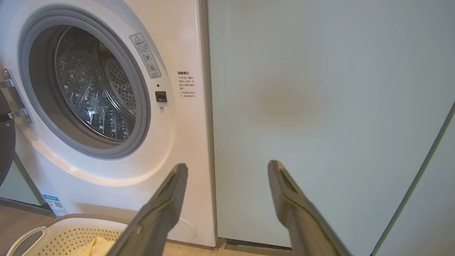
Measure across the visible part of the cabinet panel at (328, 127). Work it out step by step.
True size ≈ 40.6 cm
Opposite edges: (214, 127), (441, 127)
Apparent size = 441 - 214 = 227 px
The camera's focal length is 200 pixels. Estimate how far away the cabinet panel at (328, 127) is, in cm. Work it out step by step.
Depth = focal length × true size / apparent size = 200 × 40.6 / 227 = 35.8 cm
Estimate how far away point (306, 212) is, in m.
0.072
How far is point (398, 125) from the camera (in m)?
0.335
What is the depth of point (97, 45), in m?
0.431
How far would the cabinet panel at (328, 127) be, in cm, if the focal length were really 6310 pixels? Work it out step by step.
Depth = focal length × true size / apparent size = 6310 × 40.6 / 227 = 1128.6 cm
